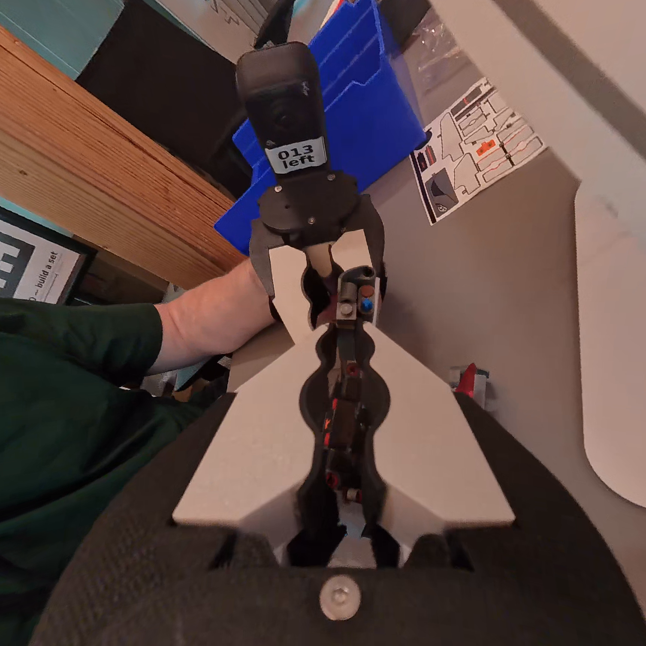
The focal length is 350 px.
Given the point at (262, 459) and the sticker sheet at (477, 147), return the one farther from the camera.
the sticker sheet at (477, 147)
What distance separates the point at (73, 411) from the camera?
382mm
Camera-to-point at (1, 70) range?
586mm
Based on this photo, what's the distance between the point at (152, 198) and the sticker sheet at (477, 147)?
587mm
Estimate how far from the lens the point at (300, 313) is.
221mm
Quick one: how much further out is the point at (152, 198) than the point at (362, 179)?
255mm
